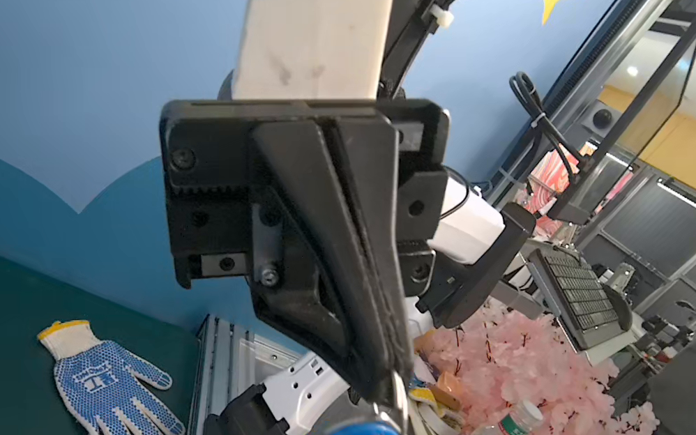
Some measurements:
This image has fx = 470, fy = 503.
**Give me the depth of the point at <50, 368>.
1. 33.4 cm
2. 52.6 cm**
2

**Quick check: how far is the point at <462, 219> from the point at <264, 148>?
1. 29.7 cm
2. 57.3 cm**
1

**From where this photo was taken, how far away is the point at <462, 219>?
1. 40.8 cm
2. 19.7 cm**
1

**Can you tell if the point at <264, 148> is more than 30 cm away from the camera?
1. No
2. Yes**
1

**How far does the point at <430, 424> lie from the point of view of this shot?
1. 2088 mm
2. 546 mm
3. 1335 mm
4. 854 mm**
4

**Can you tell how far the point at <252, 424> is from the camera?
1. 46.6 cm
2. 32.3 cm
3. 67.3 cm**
1

